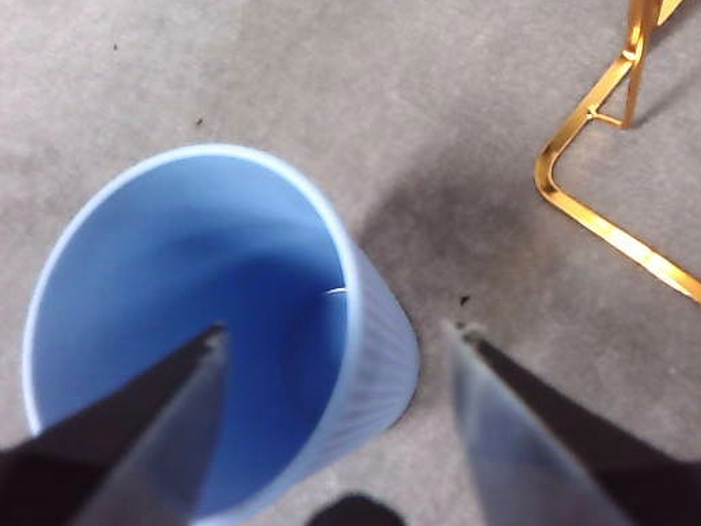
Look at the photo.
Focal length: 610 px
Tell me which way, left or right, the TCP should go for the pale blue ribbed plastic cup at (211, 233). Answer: Confirmed: left.
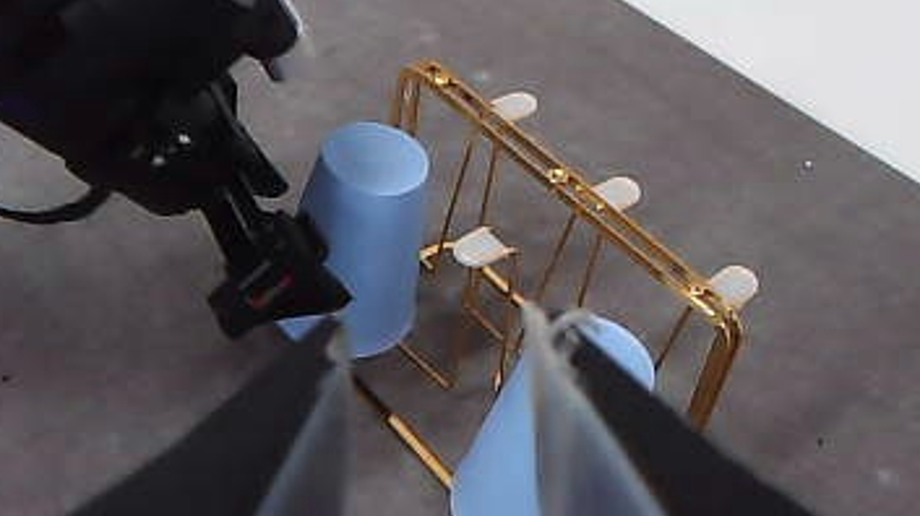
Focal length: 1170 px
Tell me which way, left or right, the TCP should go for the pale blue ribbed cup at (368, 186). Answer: Confirmed: left.
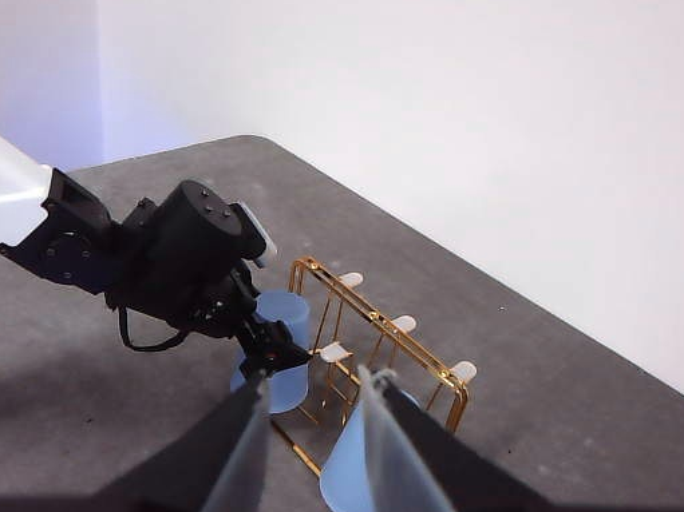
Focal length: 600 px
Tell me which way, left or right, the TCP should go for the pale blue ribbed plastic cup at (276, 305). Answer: Confirmed: left.
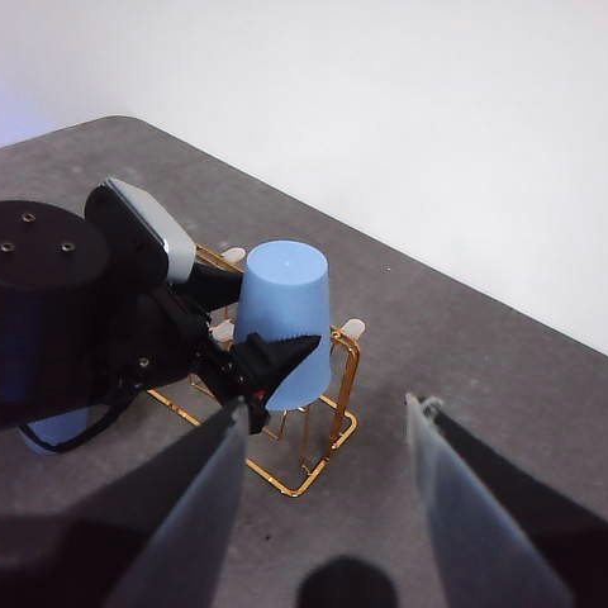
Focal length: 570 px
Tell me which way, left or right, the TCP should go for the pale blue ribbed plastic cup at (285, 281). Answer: Confirmed: left.
